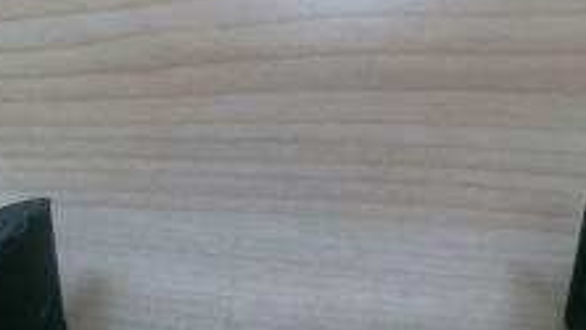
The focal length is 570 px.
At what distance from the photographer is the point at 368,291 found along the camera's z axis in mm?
102

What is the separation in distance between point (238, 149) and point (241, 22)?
0.034m

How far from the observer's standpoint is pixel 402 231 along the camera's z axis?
0.109 metres

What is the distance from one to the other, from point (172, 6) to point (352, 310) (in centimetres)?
8.1

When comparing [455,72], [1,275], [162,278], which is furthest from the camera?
[455,72]

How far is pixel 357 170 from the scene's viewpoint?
0.375 ft

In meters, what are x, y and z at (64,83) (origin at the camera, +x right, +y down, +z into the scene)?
(-0.049, -0.017, 0.121)

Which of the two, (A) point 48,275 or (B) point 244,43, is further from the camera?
(B) point 244,43

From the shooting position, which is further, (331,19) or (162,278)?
(331,19)

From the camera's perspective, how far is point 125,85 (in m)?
0.122

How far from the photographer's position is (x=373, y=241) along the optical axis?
4.22 inches

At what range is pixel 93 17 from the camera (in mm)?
131

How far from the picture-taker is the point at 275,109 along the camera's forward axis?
0.121 metres

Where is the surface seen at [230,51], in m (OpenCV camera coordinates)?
(-0.014, -0.025, 0.128)

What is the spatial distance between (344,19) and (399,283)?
6.3 centimetres

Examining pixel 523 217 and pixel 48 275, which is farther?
pixel 523 217

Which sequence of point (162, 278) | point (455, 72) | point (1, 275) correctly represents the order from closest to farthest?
point (1, 275)
point (162, 278)
point (455, 72)

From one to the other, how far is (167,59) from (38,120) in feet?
0.099

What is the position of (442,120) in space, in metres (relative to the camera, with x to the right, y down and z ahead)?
(0.031, -0.009, 0.121)

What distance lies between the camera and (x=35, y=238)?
0.080 meters

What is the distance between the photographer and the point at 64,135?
0.115 metres

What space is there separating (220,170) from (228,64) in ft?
0.086

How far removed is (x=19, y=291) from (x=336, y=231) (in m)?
0.056
